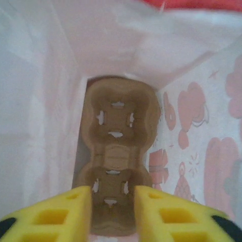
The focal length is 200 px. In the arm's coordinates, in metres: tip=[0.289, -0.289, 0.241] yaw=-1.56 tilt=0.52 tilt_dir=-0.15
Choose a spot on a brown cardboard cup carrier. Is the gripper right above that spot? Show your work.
Brown cardboard cup carrier: at (116, 151)
Spot straight below the gripper: (99, 154)
Offset right in the image: about 0.023 m
Offset up in the image: about 0.005 m
Image right, in the arm's axes = (cos(yaw), sin(yaw)) = (cos(-1.56), sin(-1.56)) = (0.011, -1.000)
Image up, in the arm's axes = (-sin(yaw), cos(yaw)) = (1.000, 0.011)
Move = offset right * image right + offset up * image up = 0.023 * (0.011, -1.000) + 0.005 * (1.000, 0.011) = (0.005, -0.023) m
New position = tip + move = (0.289, -0.289) + (0.005, -0.023) = (0.294, -0.312) m
Length of the move = sqrt(0.005^2 + (-0.023)^2) = 0.024 m
Lined up (within 0.02 m)? 0.024 >= 0.02, so no
